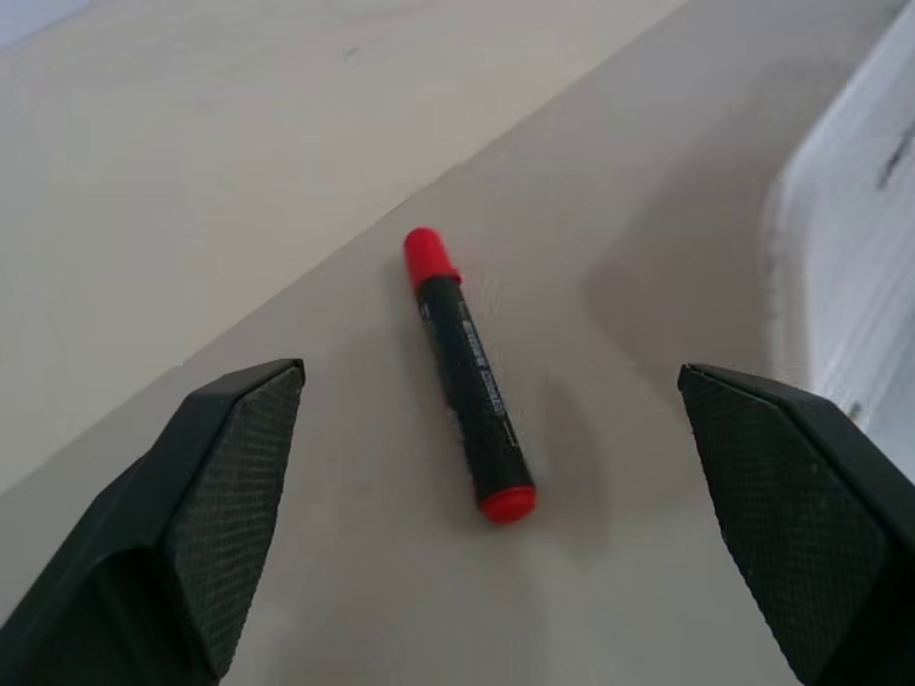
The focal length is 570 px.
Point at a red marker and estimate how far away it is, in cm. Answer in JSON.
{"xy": [503, 486], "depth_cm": 15.7}
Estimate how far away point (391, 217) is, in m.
0.254
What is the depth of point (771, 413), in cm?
7.4
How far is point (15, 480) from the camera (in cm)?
18.7
